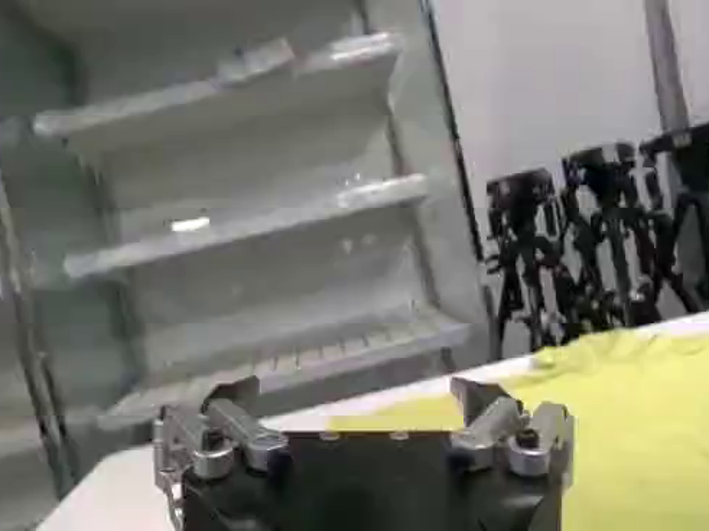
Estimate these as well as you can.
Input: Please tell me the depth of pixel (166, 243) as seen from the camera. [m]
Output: approximately 1.062 m
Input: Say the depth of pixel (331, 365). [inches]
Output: approximately 43.3 in
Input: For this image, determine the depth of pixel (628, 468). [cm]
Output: approximately 38.6 cm
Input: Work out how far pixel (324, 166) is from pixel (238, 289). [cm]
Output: approximately 46.1 cm
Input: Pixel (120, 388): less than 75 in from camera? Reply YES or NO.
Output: YES
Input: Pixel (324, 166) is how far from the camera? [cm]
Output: approximately 148.3 cm
